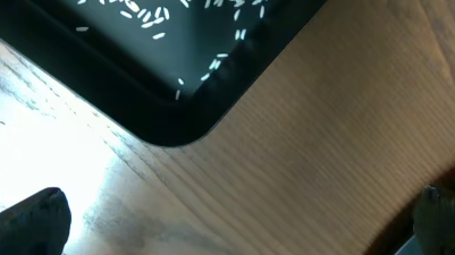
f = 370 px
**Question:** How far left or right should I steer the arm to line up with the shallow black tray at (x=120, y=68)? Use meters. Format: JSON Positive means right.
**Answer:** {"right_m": -0.067}

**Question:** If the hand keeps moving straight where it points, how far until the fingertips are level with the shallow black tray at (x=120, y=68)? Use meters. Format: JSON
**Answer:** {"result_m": 0.114}

